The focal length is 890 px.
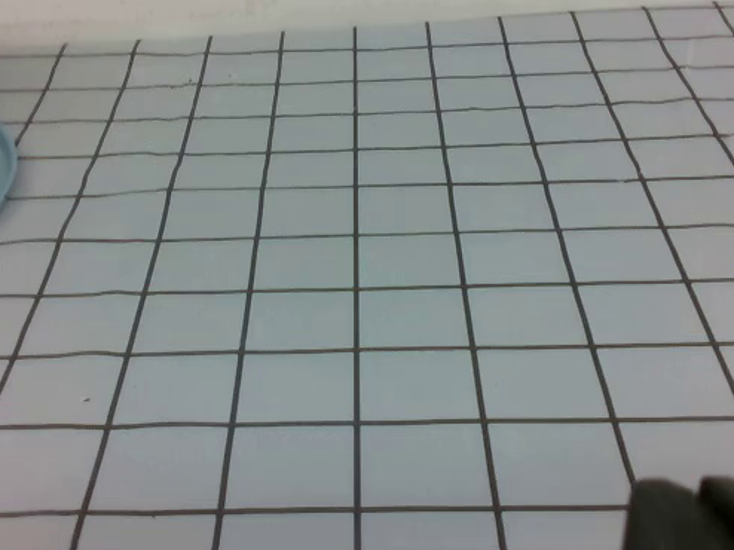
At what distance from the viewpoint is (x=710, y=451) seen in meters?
0.310

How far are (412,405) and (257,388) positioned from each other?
0.187 feet

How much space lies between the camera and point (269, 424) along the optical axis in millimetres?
316

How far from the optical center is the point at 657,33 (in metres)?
0.535

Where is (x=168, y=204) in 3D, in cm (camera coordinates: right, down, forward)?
(-9.2, -3.3, 41.4)

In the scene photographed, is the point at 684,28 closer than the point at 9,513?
No

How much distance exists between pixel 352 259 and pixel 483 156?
0.328ft

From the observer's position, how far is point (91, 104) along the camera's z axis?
1.570ft

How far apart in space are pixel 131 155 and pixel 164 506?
21.0 cm

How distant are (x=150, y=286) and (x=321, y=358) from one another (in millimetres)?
84

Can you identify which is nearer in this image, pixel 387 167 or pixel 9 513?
pixel 9 513

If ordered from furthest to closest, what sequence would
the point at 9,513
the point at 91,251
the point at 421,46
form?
1. the point at 421,46
2. the point at 91,251
3. the point at 9,513

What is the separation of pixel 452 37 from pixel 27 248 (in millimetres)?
277

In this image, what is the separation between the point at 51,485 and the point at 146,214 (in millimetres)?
149

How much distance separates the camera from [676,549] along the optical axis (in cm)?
9.4

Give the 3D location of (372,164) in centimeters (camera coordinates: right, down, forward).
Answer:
(0.2, -5.4, 43.8)

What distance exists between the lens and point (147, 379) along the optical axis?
33.2 cm

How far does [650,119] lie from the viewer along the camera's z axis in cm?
46.7

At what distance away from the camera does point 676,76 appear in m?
0.498

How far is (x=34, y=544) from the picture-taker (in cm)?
27.9

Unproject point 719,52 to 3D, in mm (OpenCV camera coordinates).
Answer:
(196, -124, 518)

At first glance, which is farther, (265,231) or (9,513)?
(265,231)

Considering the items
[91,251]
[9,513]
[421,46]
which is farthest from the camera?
[421,46]
